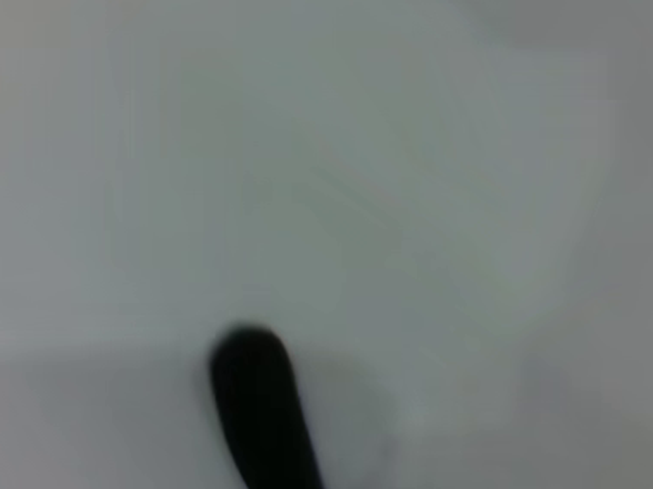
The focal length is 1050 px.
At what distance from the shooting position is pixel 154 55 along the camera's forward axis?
0.814 ft

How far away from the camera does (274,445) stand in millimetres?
216

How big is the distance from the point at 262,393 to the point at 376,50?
0.088m

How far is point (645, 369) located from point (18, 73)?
0.513ft

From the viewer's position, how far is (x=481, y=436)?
22.3cm

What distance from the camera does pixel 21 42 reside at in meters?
0.247

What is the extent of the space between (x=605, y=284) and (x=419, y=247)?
0.136 ft

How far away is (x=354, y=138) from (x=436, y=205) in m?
0.025

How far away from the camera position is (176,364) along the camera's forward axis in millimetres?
224

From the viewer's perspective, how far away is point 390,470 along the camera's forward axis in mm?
219

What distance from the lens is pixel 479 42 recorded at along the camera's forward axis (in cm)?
25.5

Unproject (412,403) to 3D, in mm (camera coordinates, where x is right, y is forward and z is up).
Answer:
(18, 224, -34)

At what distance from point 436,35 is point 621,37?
0.044 metres

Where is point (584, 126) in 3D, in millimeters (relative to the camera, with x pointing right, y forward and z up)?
(60, 249, 28)

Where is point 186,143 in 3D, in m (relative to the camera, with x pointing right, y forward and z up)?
(-0.032, 0.241, 0.023)

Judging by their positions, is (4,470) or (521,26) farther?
(521,26)

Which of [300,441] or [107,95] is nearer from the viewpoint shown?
[300,441]

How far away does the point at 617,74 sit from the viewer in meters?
0.254

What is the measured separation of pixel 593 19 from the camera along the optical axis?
0.258 m

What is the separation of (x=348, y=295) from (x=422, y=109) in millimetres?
49

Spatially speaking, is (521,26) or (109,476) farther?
(521,26)
